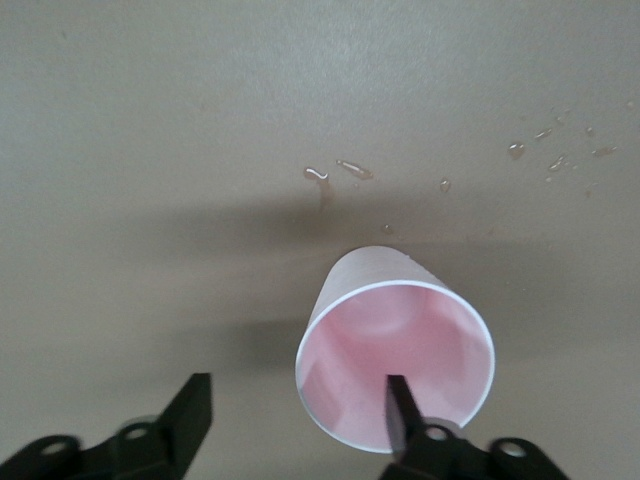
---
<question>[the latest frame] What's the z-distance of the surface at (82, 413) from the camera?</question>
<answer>approx. 25.1 centimetres</answer>
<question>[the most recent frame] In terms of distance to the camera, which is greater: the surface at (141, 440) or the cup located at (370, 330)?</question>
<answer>the cup located at (370, 330)</answer>
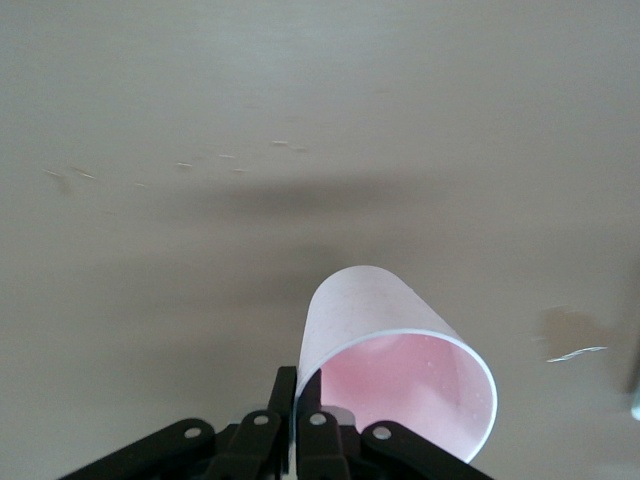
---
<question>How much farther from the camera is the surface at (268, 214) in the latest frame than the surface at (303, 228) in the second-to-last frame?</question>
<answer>13.7 centimetres</answer>
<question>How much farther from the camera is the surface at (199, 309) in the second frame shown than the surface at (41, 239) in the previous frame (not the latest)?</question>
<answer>16.3 centimetres</answer>
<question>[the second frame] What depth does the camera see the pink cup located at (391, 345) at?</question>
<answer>approx. 22.4 centimetres</answer>
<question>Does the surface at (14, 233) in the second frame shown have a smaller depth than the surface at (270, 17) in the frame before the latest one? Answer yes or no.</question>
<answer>no</answer>
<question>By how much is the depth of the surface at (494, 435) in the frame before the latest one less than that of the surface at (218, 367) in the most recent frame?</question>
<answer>15.1 centimetres</answer>
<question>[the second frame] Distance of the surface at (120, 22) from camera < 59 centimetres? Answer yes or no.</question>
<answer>yes</answer>
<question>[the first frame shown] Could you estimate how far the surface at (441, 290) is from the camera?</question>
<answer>approx. 14.9 centimetres</answer>
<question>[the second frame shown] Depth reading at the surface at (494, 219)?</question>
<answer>approx. 36.7 centimetres</answer>
